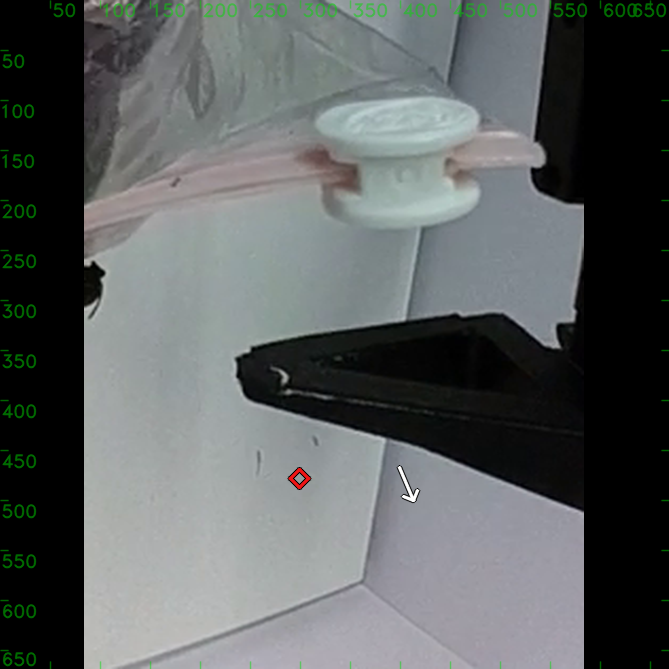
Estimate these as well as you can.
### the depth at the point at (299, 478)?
About 669 millimeters from the camera.

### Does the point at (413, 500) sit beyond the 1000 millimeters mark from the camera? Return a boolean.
false

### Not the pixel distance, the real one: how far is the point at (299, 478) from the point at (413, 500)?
Approximately 137 millimeters.

